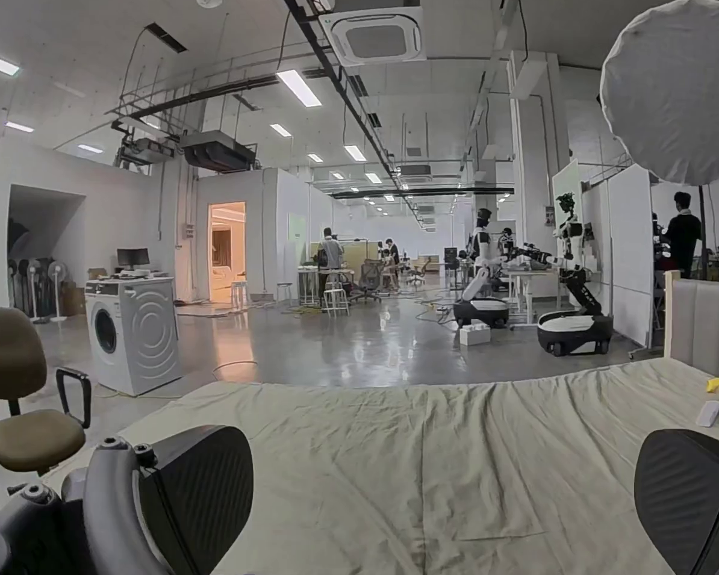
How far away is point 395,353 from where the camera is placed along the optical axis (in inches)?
140.12

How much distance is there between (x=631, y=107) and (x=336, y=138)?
7972 millimetres

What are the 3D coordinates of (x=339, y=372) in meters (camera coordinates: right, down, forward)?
(-0.197, 0.758, 3.035)

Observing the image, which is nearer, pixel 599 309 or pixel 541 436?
pixel 541 436

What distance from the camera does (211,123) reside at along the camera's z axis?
698.1cm

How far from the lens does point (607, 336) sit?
2508 mm

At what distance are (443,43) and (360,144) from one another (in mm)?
3243

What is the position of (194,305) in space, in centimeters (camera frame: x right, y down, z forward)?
(-356.8, 42.2, 699.3)

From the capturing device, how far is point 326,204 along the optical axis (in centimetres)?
835.2

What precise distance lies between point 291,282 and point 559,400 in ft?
23.414

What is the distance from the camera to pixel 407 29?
2.787 metres

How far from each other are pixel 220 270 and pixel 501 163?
23.017 ft

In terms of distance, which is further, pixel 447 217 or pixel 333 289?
pixel 447 217

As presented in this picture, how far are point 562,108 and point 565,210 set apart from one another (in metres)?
4.143

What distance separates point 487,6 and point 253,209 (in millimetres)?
6241

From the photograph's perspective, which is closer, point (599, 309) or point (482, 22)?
point (599, 309)

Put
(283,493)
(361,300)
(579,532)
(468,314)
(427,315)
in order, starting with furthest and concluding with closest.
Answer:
(361,300), (427,315), (468,314), (283,493), (579,532)

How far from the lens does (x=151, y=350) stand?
95.04 inches

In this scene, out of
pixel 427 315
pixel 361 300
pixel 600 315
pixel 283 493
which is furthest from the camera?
pixel 361 300

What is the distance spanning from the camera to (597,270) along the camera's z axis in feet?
10.894

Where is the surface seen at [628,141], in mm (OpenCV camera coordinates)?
(1095, -615, 1030)

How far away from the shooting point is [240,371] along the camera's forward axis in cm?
312.9

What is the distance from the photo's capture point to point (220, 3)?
2.308 m
